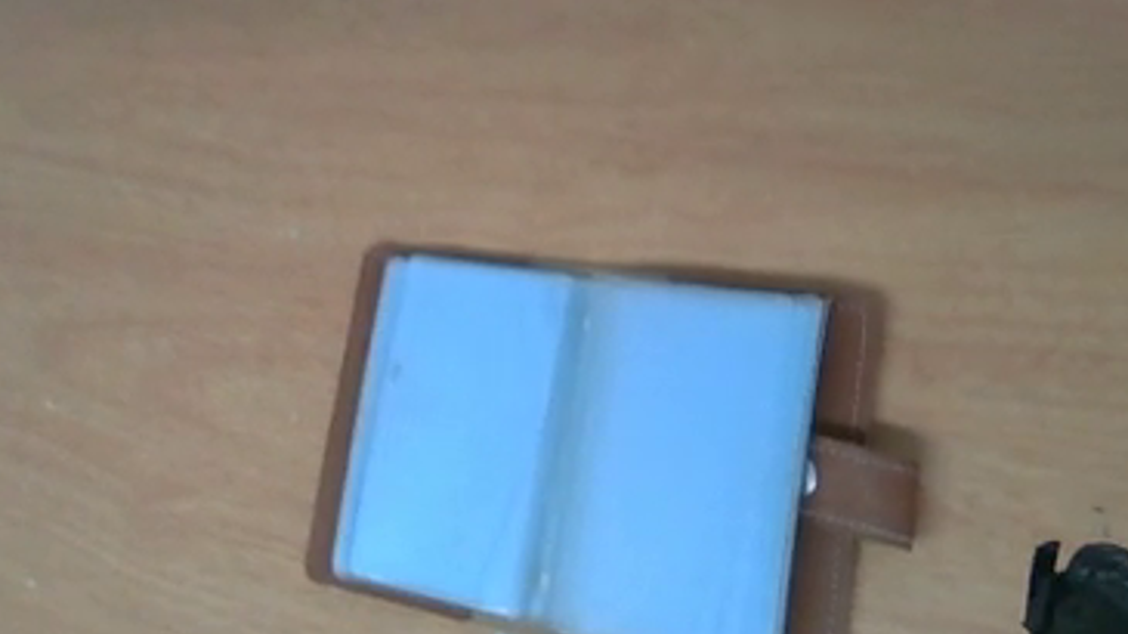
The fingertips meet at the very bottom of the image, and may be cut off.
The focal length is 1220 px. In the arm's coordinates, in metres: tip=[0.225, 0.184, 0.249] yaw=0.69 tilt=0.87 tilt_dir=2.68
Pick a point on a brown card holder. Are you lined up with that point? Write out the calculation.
Brown card holder: pixel (863, 490)
Going straight down, the gripper lands at: (892, 597)
Error right in the image ≈ -0.003 m
Error up in the image ≈ 0.025 m
Image right, in the arm's axes = (cos(yaw), sin(yaw)) = (cos(0.69), sin(0.69)) = (0.771, 0.637)
Image up, in the arm's axes = (-sin(yaw), cos(yaw)) = (-0.637, 0.771)
Move = error right × image right + error up × image up = -0.003 × (0.771, 0.637) + 0.025 × (-0.637, 0.771) = (-0.018, 0.017) m
Goal = tip + move = (0.225, 0.184) + (-0.018, 0.017) = (0.207, 0.201) m
Distance to move = √((-0.018)² + 0.017²) = 0.025 m
Lined up (within 0.02 m)? 0.025 ≥ 0.02, so no
